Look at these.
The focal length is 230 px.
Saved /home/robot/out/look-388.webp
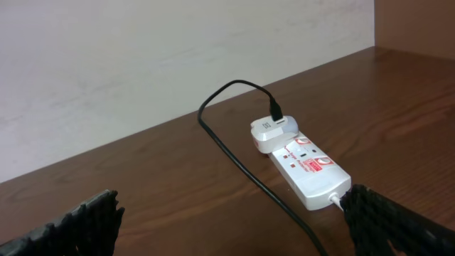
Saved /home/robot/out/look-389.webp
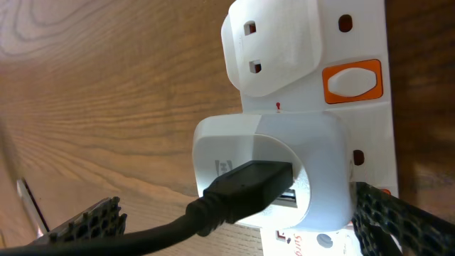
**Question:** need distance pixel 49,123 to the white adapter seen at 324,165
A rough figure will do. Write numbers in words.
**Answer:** forty-two centimetres

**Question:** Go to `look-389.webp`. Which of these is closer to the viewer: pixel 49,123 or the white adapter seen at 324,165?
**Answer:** the white adapter seen at 324,165

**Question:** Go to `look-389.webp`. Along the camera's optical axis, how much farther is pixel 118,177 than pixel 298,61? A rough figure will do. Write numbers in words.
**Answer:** sixteen centimetres

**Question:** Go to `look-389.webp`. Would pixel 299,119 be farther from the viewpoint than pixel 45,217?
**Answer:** no

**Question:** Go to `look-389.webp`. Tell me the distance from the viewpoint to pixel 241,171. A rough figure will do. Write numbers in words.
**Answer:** seven centimetres

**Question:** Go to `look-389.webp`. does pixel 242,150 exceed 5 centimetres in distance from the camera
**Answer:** yes

